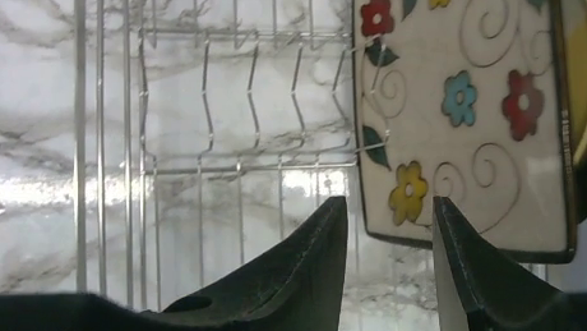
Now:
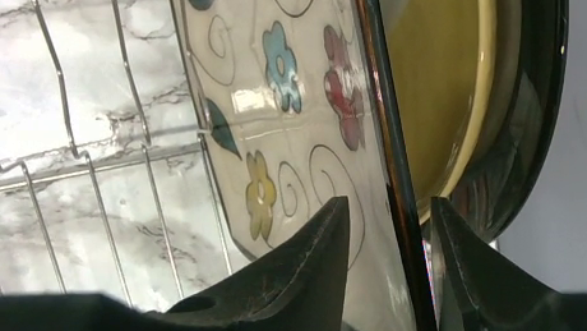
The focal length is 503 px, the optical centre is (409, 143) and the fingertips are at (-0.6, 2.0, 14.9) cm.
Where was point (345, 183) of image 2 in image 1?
[507, 165]
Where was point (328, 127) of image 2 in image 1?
[499, 131]
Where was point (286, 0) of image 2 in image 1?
[476, 57]
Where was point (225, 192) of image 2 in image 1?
[368, 197]
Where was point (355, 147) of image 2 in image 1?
[525, 140]
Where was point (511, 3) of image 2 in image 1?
out of view
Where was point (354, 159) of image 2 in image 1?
[521, 148]
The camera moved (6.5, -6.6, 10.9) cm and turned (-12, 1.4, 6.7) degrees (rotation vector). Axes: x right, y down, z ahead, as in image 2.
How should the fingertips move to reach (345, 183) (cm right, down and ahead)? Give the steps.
In image 1: (507, 165)
Lens distortion: small
Corrected for the turn = (507, 165) rotated by (12, -1.4, -6.7) degrees = (491, 48)
Disparity in x = 491 - 345 = 146 px
Pixels from centre = 491 - 409 = 82 px
Depth = (focal length * move right - pixels from centre * move ahead) / disparity = (503 * 6.5 - 82 * 10.9) / 146 = (3269.5 - 893.8) / 146 = 2375.7 / 146 = 16.3 cm
Right of the camera = (x - centre x) * depth / focal length = (345 - 409) * 16.3 / 503 = -2.1 cm
Down from the camera = (y - centre y) * depth / focal length = (183 - 143) * 16.3 / 503 = 1.3 cm
From the fingertips = (right, down, depth) - fingertips = (-2.1, 1.3, 16.3) - (-0.6, 2.0, 14.9) = (-1.5, -0.7, 1.4) cm
Between the fingers? maybe
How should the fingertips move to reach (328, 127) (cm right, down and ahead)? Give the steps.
In image 1: (499, 131)
Lens distortion: small
Corrected for the turn = (499, 131) rotated by (12, -1.4, -6.7) degrees = (480, 14)
Disparity in x = 480 - 328 = 152 px
Pixels from centre = 480 - 409 = 71 px
Depth = (focal length * move right - pixels from centre * move ahead) / disparity = (503 * 6.5 - 71 * 10.9) / 152 = (3269.5 - 773.9) / 152 = 2495.6 / 152 = 16.4 cm
Right of the camera = (x - centre x) * depth / focal length = (328 - 409) * 16.4 / 503 = -2.6 cm
Down from the camera = (y - centre y) * depth / focal length = (127 - 143) * 16.4 / 503 = -0.5 cm
From the fingertips = (right, down, depth) - fingertips = (-2.6, -0.5, 16.4) - (-0.6, 2.0, 14.9) = (-2.0, -2.5, 1.5) cm
Between the fingers? no
